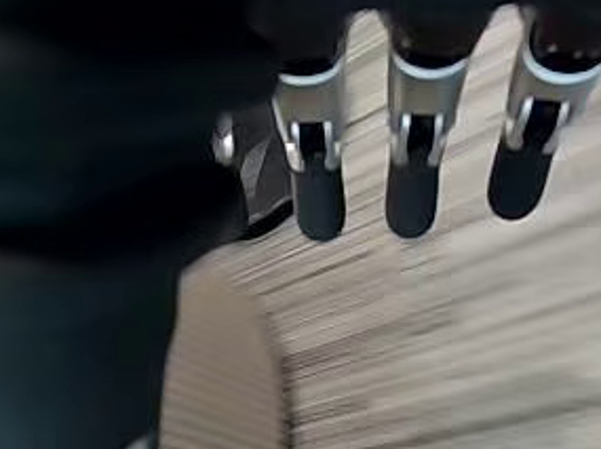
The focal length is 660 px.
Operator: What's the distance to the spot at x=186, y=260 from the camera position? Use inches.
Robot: 2.4 in
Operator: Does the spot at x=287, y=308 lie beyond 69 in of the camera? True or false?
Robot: false
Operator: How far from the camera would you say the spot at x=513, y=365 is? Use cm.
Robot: 63.3 cm
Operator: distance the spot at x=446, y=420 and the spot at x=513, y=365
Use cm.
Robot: 8.4 cm
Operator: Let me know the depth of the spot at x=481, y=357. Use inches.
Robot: 25.8 in
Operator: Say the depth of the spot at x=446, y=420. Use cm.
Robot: 64.4 cm
